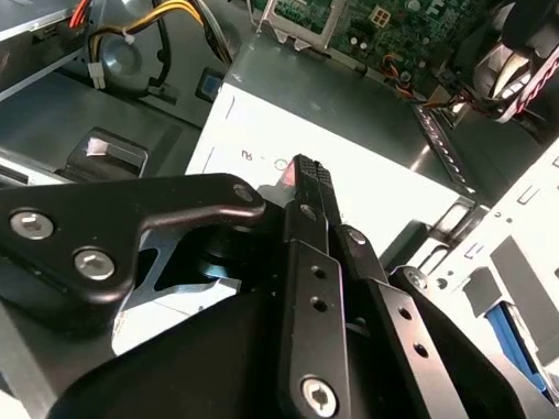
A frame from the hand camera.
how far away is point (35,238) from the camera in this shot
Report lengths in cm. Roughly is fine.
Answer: I'd say 7 centimeters.
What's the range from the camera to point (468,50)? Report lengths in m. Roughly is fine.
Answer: Point (468,50) sits about 0.25 meters away.
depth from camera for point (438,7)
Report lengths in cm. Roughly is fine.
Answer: That's 29 centimeters.
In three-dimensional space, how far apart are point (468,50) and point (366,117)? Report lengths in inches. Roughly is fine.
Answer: 3 inches or so.
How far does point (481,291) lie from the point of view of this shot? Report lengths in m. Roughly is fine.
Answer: I'd estimate 0.43 meters.
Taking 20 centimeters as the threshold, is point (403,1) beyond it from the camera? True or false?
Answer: true
